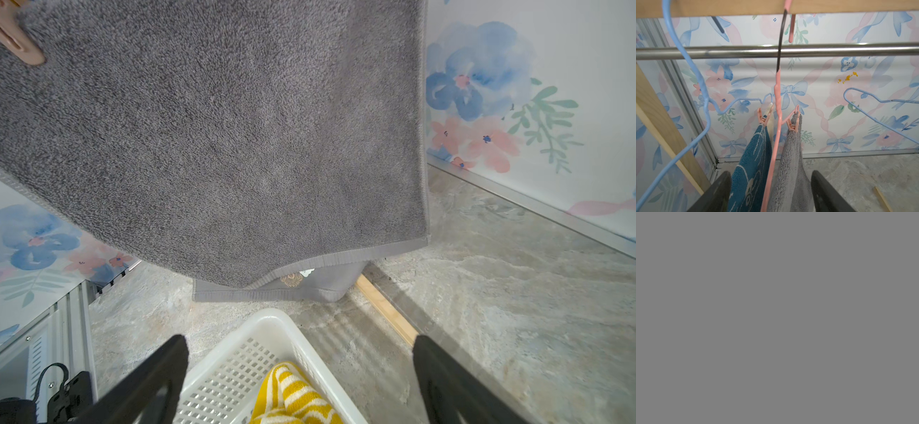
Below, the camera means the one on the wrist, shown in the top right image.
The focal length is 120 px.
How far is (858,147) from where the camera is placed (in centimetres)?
69.9

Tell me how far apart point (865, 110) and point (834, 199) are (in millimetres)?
621

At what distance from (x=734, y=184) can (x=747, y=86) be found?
13.16 inches

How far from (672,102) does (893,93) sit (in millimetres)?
865

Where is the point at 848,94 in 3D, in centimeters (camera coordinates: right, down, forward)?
(29.6, -4.5, 51.3)

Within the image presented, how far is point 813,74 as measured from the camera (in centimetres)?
45.5

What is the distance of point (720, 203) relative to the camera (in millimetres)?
74

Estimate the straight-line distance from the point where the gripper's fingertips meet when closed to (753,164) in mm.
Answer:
148

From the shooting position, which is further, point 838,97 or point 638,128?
point 838,97

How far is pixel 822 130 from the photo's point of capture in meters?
0.610

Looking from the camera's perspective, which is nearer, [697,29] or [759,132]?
[759,132]

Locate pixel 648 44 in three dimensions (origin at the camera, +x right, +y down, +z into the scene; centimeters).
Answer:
(-36.3, -16.4, 31.8)

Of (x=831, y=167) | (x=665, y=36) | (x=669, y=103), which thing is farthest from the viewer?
(x=831, y=167)

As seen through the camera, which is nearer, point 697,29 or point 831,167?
point 697,29

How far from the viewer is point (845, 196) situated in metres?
0.515

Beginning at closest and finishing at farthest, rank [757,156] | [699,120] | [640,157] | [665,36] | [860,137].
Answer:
[757,156] < [640,157] < [665,36] < [699,120] < [860,137]

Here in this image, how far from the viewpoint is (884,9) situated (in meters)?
0.103

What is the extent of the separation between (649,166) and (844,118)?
2.390ft

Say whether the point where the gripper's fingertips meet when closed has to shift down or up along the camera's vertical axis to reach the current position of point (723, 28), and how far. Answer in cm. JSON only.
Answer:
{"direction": "up", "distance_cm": 26.9}

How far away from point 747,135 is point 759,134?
360mm

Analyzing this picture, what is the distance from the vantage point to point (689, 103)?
0.445 meters

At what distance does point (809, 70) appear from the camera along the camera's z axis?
44.4 centimetres

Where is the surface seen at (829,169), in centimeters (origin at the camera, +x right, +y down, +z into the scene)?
(25.9, 30.0, 60.2)

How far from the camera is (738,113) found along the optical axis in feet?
1.678

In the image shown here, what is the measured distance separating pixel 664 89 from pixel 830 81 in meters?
0.581

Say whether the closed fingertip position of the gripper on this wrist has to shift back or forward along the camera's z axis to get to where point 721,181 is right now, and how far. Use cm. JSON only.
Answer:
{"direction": "back", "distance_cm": 1.7}

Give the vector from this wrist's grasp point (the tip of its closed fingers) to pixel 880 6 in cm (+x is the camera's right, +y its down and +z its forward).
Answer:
(8.7, -12.7, 0.7)
